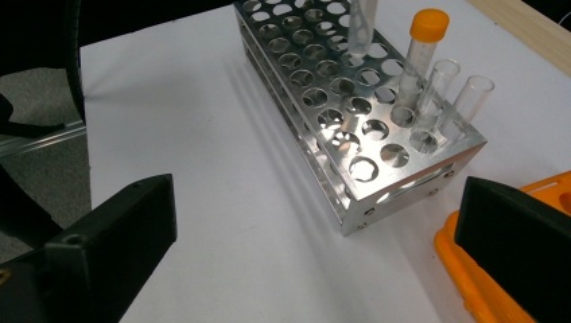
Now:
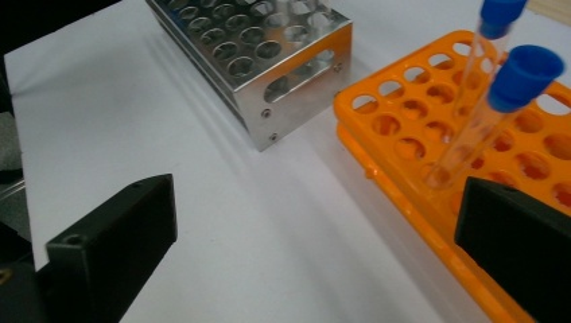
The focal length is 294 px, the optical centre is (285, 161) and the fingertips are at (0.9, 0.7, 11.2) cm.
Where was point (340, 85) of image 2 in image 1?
[441, 187]
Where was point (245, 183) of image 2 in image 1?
[326, 270]
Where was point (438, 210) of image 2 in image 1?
out of view
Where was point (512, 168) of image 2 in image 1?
out of view
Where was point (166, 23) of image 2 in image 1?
[258, 58]
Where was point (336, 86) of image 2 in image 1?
[436, 186]
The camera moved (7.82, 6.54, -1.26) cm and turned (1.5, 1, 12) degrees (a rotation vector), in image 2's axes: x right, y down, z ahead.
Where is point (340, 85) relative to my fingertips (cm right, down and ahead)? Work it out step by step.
Same point in image 1: (441, 187)
Lens distortion: small
With the camera's turn undone = (441, 187) rotated by (-1.5, -1, -12) degrees = (437, 162)
Shift in x = 437 - 340 = 97 px
Pixels from centre = 437 - 285 = 152 px
Depth = (focal length · move right - pixels from centre · move ahead) / shift = (294 · 7.82 - 152 · (-1.26)) / 97 = (2299.08 - (-191.52)) / 97 = 2490.6 / 97 = 25.7 cm
Right of the camera = (x - centre x) · depth / focal length = (340 - 285) · 25.7 / 294 = 4.8 cm
Down from the camera = (y - centre y) · depth / focal length = (85 - 161) · 25.7 / 294 = -6.6 cm
From the fingertips = (right, down, depth) - fingertips = (4.8, -6.6, 25.7) - (0.9, 0.7, 11.2) = (3.9, -7.3, 14.5) cm
Would the fingertips close on that exact spot? no
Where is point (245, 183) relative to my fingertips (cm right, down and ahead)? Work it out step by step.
Same point in image 1: (326, 270)
Lens distortion: small
With the camera's turn undone = (326, 270) rotated by (-1.5, -1, -12) degrees = (344, 268)
Shift in x = 344 - 245 = 99 px
Pixels from centre = 344 - 285 = 59 px
Depth = (focal length · move right - pixels from centre · move ahead) / shift = (294 · 7.82 - 59 · (-1.26)) / 99 = (2299.08 - (-74.34)) / 99 = 2373.42 / 99 = 24.0 cm
Right of the camera = (x - centre x) · depth / focal length = (245 - 285) · 24.0 / 294 = -3.3 cm
Down from the camera = (y - centre y) · depth / focal length = (183 - 161) · 24.0 / 294 = 1.8 cm
From the fingertips = (right, down, depth) - fingertips = (-3.3, 1.8, 24.0) - (0.9, 0.7, 11.2) = (-4.2, 1.1, 12.8) cm
Would the fingertips close on that exact spot? no
